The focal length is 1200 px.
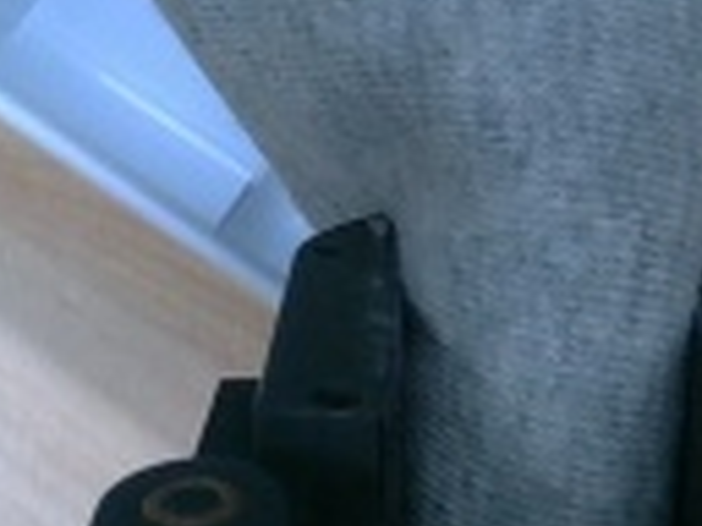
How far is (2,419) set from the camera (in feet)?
0.737

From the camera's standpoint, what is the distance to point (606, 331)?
8.3 cm

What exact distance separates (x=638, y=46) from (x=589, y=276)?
1.6 centimetres

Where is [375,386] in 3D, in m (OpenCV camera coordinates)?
(0.002, 0.008, 0.077)

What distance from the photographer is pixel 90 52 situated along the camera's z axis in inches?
8.79

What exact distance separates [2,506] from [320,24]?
0.537ft

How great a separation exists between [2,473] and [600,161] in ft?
0.560

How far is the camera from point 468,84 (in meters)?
0.082

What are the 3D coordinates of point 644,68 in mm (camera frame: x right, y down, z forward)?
(20, -13, 81)

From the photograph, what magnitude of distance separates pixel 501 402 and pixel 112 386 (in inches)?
5.91

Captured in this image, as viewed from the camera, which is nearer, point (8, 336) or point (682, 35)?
point (682, 35)

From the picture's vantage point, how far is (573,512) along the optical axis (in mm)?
85

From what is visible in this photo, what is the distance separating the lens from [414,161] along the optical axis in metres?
0.088

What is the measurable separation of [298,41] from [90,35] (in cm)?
14.4

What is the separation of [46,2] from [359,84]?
0.497 ft

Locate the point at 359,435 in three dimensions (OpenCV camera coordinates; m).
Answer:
(0.001, 0.011, 0.074)

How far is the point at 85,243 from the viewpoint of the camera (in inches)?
8.84

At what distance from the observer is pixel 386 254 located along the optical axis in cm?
9.3

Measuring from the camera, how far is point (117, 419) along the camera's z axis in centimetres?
22.4
